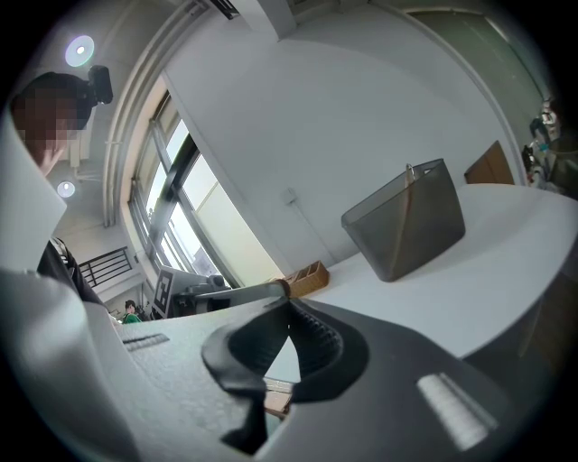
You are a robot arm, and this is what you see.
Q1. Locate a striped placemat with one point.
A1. No striped placemat in this image.

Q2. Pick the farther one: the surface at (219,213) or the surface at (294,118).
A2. surface at (219,213)

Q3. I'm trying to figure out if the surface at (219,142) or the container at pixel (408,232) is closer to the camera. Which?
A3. container at pixel (408,232)

